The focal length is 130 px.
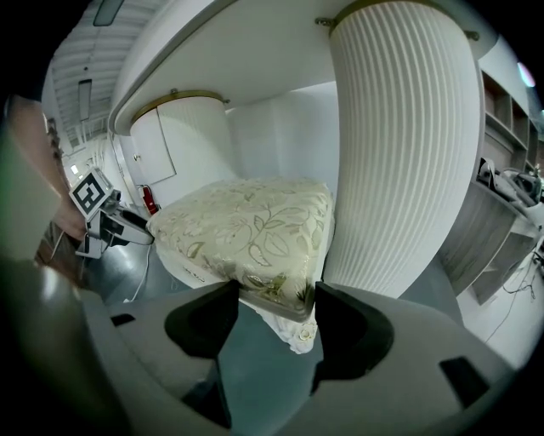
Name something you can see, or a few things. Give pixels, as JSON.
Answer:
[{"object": "ribbed white table pedestal", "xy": [399, 144]}]

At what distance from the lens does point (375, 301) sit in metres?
0.052
